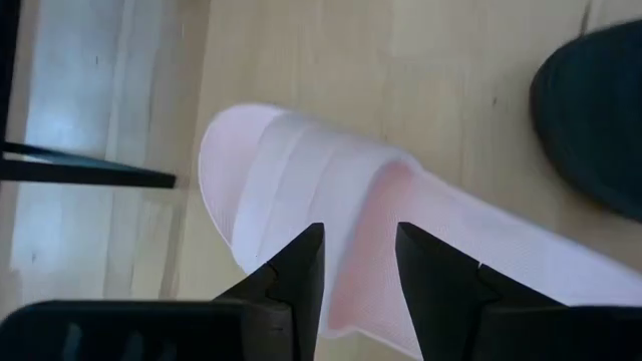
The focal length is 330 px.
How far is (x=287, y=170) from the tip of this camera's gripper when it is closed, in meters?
0.050

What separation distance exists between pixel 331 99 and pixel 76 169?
0.153m

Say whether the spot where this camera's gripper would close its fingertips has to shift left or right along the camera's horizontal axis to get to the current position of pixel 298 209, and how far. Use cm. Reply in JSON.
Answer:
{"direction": "left", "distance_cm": 2.1}

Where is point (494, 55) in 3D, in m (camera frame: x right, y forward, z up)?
(0.091, 0.172, 0.069)

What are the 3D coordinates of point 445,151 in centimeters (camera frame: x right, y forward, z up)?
(6.6, 17.6, 1.8)

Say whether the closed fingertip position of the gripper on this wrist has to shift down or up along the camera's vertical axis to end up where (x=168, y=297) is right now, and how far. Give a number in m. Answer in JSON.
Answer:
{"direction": "down", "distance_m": 0.060}

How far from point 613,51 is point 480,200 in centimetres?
8.2

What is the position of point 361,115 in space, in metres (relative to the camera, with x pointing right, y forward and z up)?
(0.022, 0.193, 0.040)

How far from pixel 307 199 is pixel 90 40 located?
0.263 meters

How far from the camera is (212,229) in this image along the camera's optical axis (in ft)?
0.715

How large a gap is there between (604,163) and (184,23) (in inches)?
10.58

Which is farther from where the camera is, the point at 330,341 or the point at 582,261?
the point at 330,341

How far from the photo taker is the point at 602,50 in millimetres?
135

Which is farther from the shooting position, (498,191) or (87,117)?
(87,117)

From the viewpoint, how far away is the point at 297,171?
142mm

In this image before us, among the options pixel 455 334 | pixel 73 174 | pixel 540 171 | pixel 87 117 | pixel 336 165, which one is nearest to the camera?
pixel 455 334

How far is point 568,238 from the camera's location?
156 mm

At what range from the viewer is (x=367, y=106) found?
0.630 feet

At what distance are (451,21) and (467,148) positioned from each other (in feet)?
0.239

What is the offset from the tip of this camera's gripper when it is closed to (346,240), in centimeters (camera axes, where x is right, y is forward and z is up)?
(-0.1, 1.9, -0.3)

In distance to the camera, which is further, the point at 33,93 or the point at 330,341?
the point at 33,93

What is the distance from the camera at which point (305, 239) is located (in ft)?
0.296

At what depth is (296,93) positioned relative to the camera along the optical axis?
8.15 inches

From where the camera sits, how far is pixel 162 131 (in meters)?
0.239

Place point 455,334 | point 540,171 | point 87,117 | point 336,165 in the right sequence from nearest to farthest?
point 455,334, point 336,165, point 540,171, point 87,117

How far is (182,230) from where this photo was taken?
22.6 cm

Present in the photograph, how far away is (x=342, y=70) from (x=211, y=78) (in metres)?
0.096
